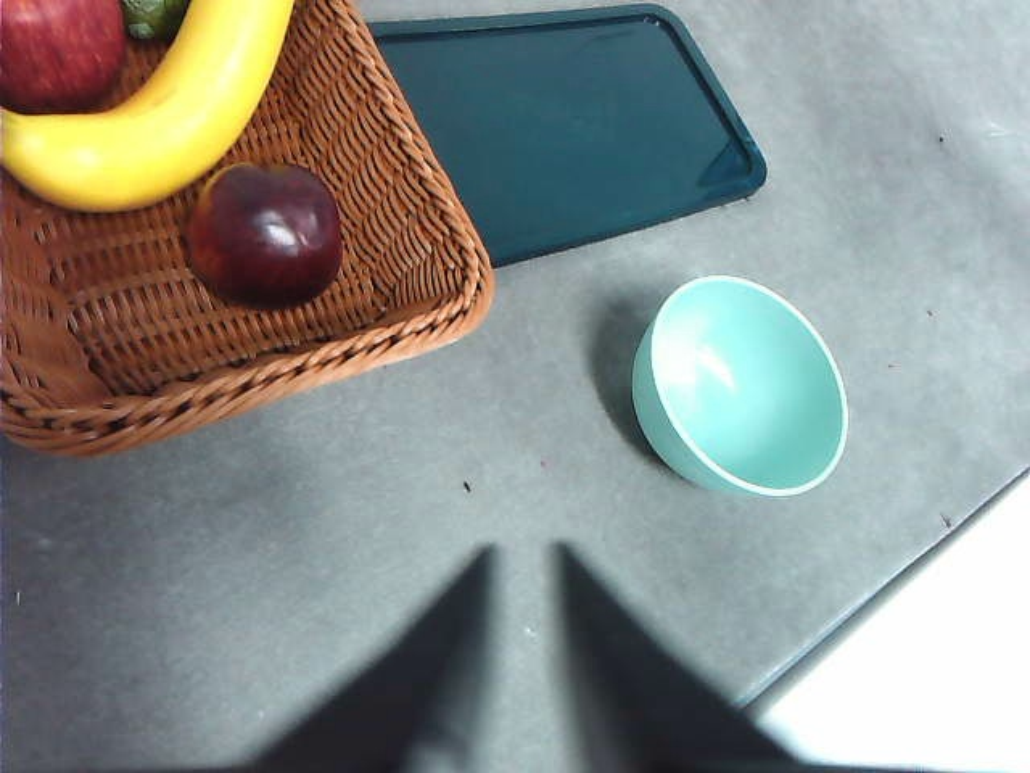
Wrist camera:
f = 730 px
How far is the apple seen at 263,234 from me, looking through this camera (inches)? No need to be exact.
11 in

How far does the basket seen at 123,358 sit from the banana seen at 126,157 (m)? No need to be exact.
0.08 m

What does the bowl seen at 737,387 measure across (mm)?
121 mm

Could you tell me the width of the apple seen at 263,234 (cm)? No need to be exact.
6 cm

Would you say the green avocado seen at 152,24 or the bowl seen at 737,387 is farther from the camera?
the bowl

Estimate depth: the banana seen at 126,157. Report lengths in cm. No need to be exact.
29 cm

